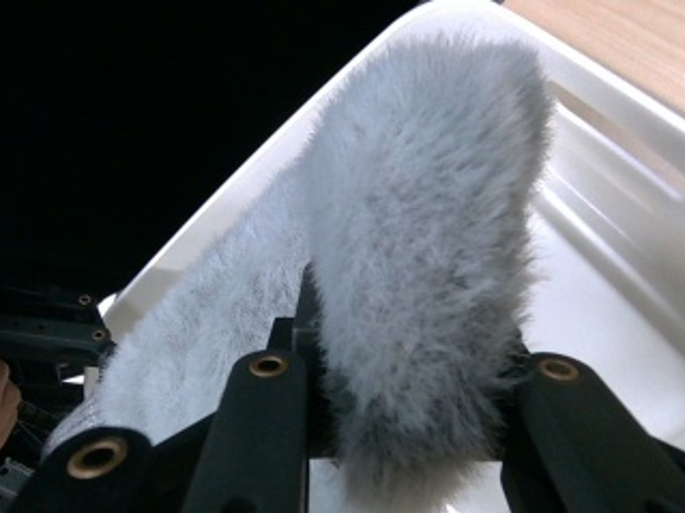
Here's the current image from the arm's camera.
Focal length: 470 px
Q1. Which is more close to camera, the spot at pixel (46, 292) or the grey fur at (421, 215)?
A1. the grey fur at (421, 215)

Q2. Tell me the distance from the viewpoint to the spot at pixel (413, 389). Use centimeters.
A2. 6.9 centimeters

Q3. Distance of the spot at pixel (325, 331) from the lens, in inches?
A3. 3.2 inches

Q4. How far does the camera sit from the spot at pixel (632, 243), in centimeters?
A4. 22.0 centimeters

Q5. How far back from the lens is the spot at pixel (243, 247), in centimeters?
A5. 15.7 centimeters

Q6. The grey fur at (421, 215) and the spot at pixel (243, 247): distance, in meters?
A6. 0.095 meters

